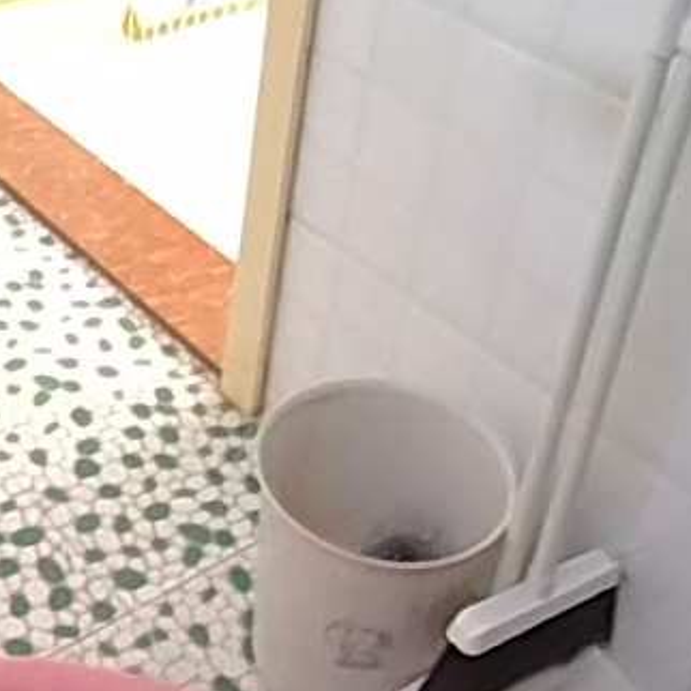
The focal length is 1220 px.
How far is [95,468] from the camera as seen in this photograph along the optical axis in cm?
135.8

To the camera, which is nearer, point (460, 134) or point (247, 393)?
point (460, 134)

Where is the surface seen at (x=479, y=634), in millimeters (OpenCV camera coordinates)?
(103, 222, 988)

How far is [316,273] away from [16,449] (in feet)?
1.280

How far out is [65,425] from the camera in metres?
1.402

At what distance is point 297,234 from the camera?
1.298 meters

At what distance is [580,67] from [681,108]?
0.735ft

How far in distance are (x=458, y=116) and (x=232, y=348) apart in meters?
0.473

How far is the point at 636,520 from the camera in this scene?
110.1cm

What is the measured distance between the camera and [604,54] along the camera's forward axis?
97.1cm

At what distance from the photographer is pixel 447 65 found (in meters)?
1.080

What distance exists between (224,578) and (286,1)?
580 millimetres

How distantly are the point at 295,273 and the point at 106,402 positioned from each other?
0.290 m

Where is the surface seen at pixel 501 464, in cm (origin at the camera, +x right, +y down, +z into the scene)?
(13.8, 10.4, 112.0)

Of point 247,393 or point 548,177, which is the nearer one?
point 548,177

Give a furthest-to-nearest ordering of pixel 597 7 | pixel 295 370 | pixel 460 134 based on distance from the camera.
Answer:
pixel 295 370 → pixel 460 134 → pixel 597 7

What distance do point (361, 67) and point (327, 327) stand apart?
11.97 inches

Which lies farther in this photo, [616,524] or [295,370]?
[295,370]

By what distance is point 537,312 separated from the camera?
3.606 ft

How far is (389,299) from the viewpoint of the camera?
124.2cm

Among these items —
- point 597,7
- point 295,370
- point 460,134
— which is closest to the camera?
point 597,7

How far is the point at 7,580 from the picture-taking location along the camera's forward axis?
121.4 centimetres

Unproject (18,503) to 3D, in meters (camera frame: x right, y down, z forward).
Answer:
(-0.346, 0.166, 1.299)
